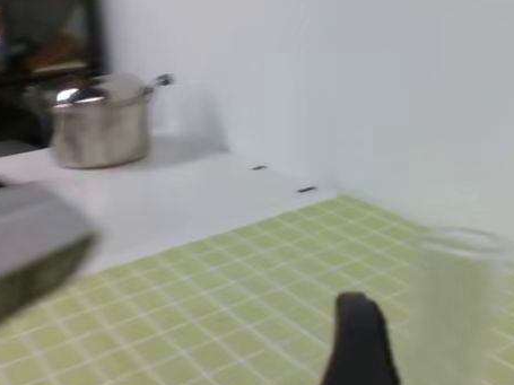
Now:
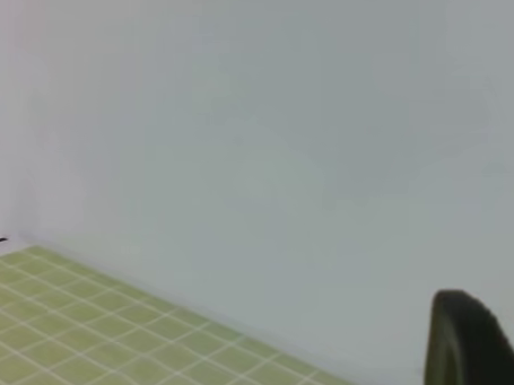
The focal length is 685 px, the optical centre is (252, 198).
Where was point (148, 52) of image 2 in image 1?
[468, 21]
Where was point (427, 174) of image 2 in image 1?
out of view
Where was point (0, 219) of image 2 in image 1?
[310, 171]
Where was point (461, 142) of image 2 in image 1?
out of view
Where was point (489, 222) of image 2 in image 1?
out of view
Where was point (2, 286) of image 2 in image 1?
[329, 228]
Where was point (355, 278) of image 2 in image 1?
out of view
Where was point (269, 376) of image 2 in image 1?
out of view
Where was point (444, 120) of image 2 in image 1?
out of view
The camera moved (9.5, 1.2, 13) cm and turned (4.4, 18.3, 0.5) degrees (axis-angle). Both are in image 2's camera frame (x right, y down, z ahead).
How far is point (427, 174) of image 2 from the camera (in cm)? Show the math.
Same point in image 1: out of view, so can't triangulate
Depth by eye ≈ 57.4 cm
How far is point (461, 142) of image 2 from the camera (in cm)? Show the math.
Same point in image 1: out of view, so can't triangulate
Depth by eye ≈ 55.1 cm
